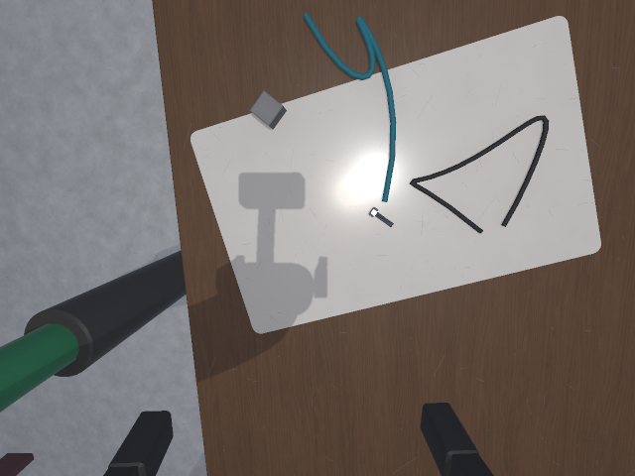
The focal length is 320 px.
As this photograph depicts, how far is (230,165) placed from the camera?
368 millimetres

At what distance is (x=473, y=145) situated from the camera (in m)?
0.348

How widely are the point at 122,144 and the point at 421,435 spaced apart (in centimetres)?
142.2

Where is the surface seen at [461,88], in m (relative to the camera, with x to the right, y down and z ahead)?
(0.151, -0.156, 0.339)

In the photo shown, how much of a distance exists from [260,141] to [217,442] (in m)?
0.394

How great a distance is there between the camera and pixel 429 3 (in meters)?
0.330

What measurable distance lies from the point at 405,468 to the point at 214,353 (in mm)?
289

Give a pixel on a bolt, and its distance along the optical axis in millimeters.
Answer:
(381, 217), 360 millimeters

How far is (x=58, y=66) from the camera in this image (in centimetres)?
126.7

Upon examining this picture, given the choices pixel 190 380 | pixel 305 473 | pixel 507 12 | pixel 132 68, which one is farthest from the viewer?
pixel 190 380

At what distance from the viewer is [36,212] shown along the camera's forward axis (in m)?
1.376

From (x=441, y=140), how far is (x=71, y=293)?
1662mm

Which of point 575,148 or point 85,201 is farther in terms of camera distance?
point 85,201

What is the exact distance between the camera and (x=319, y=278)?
1.260 ft

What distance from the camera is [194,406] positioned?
149.0 centimetres

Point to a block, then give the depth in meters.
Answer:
(268, 109), 0.331 meters

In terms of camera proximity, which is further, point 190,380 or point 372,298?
point 190,380

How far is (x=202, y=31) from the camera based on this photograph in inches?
13.67

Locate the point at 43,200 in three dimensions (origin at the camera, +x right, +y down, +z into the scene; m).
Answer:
(-1.153, -0.156, 1.365)
